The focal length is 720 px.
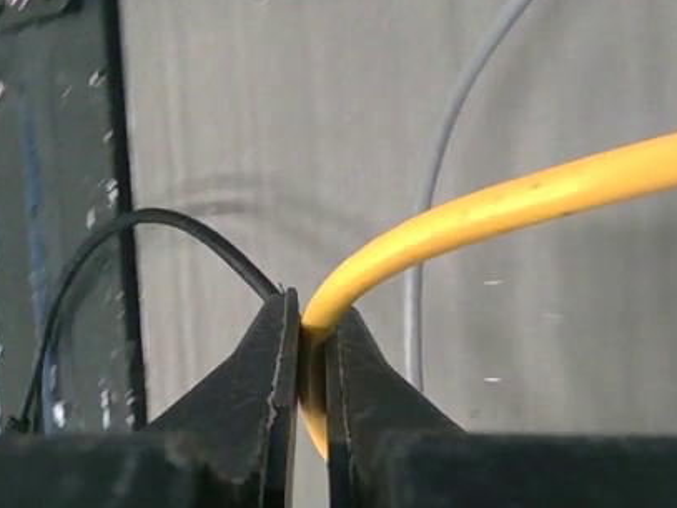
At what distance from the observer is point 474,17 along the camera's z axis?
9.82 inches

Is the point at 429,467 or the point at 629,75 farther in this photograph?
the point at 629,75

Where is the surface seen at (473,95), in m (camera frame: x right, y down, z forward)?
(0.047, -0.056, 0.252)

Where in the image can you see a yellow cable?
(651, 157)

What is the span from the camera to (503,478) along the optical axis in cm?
3.3

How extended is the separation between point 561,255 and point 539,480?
220mm

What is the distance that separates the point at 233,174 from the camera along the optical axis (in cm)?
31.0

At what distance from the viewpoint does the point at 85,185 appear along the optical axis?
35.7 centimetres

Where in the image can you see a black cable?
(150, 215)

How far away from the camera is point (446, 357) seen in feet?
0.875

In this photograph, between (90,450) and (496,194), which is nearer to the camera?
(90,450)

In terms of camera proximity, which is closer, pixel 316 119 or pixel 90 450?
pixel 90 450

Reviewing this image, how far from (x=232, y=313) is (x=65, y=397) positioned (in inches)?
4.86

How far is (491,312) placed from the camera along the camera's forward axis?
0.841 feet

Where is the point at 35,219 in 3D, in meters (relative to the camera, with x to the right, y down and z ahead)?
(-0.161, -0.019, 0.378)

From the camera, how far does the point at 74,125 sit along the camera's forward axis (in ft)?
1.171

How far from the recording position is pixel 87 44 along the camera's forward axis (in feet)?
1.136

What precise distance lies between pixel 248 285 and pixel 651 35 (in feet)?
0.596

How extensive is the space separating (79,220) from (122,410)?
0.319 feet
